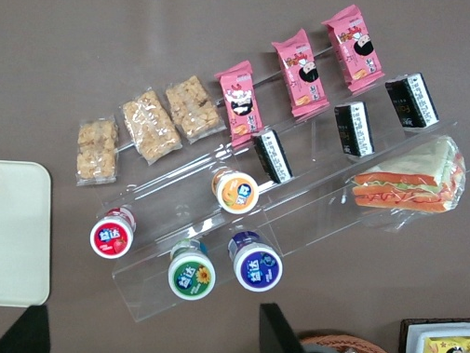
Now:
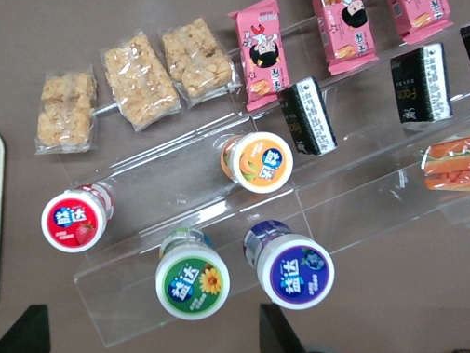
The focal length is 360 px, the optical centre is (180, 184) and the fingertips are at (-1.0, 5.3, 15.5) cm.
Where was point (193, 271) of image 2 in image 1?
[191, 269]
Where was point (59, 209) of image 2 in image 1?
[101, 230]
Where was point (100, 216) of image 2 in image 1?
[129, 233]
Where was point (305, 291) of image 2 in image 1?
[264, 280]
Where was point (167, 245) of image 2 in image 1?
[175, 251]
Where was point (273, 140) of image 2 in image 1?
[244, 178]
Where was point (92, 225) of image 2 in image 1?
[124, 240]
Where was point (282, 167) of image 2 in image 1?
[251, 196]
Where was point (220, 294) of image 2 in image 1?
[209, 283]
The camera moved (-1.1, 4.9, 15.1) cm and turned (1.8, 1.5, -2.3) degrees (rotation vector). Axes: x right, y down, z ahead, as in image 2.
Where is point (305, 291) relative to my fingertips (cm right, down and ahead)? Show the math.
Match in image 1: (264, 280)
Lens distortion: small
Corrected for the turn = (264, 280) rotated by (-1.8, -1.5, 2.3) degrees = (251, 295)
Parallax in x = 251 - 305 = -54 px
Pixels from centre = 251 - 180 = 71 px
Depth = (focal length * move right - pixels from centre * move ahead) / parallax = (360 * (-1.1) - 71 * 15.1) / (-54) = (-396 - 1072.1) / (-54) = -1468.1 / (-54) = 27.2 cm
Right of the camera: about 9.6 cm
Down from the camera: about 8.2 cm
From the fingertips = (right, down, depth) - fingertips = (9.6, 8.2, 27.2) - (-1.0, 5.3, 15.5) = (10.6, 2.9, 11.7) cm
Between the fingers? no
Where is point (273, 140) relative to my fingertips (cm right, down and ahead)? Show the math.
Match in image 1: (244, 178)
Lens distortion: small
Corrected for the turn = (244, 178) rotated by (-1.8, -1.5, 2.3) degrees = (234, 192)
Parallax in y = 192 - 140 = 52 px
Pixels from centre = 192 - 184 = 8 px
Depth = (focal length * move down - pixels from centre * move ahead) / parallax = (360 * 4.9 - 8 * 15.1) / 52 = (1764 - 120.8) / 52 = 1643.2 / 52 = 31.6 cm
Right of the camera = (x - centre x) * depth / focal length = (273 - 180) * 31.6 / 360 = 8.2 cm
Down from the camera = (y - centre y) * depth / focal length = (140 - 184) * 31.6 / 360 = -3.9 cm
From the fingertips = (right, down, depth) - fingertips = (8.2, -3.9, 31.6) - (-1.0, 5.3, 15.5) = (9.2, -9.2, 16.1) cm
Between the fingers? no
